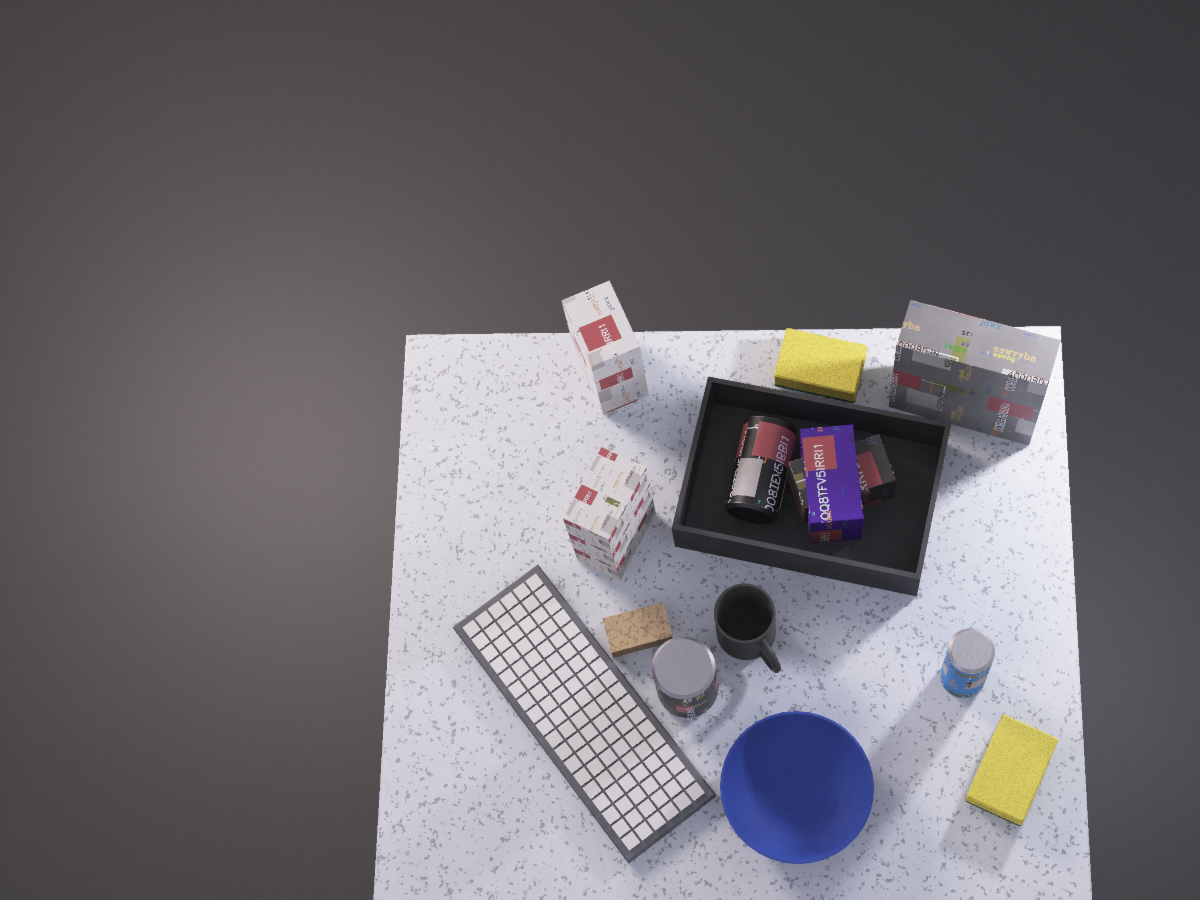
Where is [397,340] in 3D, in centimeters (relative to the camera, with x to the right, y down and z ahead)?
(-35.1, -19.0, 357.6)

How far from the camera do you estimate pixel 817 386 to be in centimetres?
256.0

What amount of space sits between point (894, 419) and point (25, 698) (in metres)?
1.66

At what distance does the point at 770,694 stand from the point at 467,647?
0.37 m

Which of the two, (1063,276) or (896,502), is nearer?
(896,502)

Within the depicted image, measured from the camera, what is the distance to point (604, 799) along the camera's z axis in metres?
2.43

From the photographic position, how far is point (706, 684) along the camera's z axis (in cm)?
236.9

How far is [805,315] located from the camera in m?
3.52

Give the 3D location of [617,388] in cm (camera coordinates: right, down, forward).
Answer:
(2.2, -7.6, 254.6)

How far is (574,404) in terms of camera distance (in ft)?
8.58

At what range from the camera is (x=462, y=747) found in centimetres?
248.1

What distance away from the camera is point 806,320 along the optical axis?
3521mm

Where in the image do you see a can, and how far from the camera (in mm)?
(761,469), 2492 mm

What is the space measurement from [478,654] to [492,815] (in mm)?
194

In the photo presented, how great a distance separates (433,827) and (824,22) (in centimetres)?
185.1

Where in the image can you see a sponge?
(1011, 770)

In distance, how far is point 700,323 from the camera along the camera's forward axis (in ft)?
11.60

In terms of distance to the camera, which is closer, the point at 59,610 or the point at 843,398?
the point at 843,398
